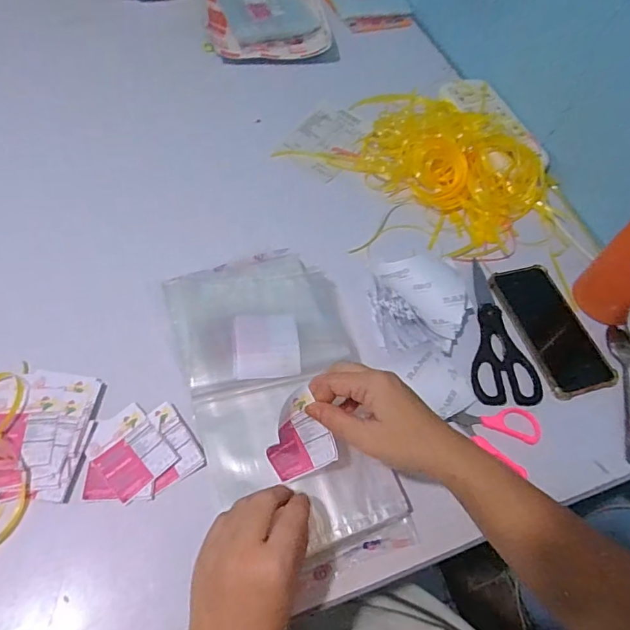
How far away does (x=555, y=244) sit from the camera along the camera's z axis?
2.094 ft

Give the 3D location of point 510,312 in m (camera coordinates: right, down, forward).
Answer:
(0.232, -0.004, 0.564)

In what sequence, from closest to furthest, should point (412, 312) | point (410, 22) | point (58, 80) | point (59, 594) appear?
point (59, 594), point (412, 312), point (58, 80), point (410, 22)

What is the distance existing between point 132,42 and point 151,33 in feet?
0.12

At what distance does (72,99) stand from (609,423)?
2.858 feet

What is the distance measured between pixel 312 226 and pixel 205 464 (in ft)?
1.08

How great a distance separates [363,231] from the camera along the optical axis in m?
0.62

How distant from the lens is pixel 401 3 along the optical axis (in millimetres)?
931

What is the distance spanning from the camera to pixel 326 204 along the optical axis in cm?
64.6

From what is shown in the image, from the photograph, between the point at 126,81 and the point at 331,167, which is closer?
the point at 331,167

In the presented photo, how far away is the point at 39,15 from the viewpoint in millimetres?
802

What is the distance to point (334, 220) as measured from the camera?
0.63 m

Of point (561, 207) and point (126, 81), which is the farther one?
point (126, 81)

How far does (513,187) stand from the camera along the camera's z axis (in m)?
0.68

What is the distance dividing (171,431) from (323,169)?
41.5 cm

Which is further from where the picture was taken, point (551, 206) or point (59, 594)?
point (551, 206)

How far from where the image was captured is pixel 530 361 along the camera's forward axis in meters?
0.53

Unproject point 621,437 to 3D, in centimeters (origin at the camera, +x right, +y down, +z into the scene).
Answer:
(32.0, 12.8, 49.7)

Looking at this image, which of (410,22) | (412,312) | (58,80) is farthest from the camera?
(410,22)

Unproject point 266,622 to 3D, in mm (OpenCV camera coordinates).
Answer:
(-31, 202, 320)

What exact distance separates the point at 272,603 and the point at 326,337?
0.799 feet

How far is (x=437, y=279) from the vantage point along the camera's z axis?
553 mm

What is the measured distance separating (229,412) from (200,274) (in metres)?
0.16
